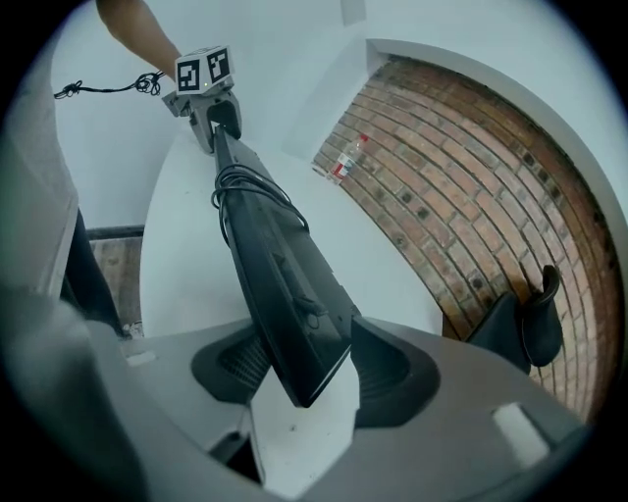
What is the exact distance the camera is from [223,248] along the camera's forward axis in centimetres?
14.4

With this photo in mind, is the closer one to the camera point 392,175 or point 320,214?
point 320,214

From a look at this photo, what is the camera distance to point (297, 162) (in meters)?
0.542

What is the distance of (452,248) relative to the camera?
363 millimetres

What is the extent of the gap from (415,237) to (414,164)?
25.7cm

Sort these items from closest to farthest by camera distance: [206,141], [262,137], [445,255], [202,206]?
[202,206]
[206,141]
[445,255]
[262,137]

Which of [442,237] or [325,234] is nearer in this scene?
[325,234]

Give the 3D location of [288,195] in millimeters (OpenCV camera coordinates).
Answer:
(-53, -108, 304)

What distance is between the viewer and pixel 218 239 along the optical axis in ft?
0.481

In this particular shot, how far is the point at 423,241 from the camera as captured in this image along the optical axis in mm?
427

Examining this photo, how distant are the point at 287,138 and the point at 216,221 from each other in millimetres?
634

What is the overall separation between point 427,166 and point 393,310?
0.477 meters

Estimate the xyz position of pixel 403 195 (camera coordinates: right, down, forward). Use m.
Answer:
(0.314, -0.178, 0.459)

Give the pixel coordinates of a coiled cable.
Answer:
(245, 186)

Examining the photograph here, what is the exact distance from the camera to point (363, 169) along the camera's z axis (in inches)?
21.64

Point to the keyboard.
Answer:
[279, 285]

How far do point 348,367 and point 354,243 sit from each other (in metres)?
0.238

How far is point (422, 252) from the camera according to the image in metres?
0.431

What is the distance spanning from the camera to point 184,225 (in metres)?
0.132
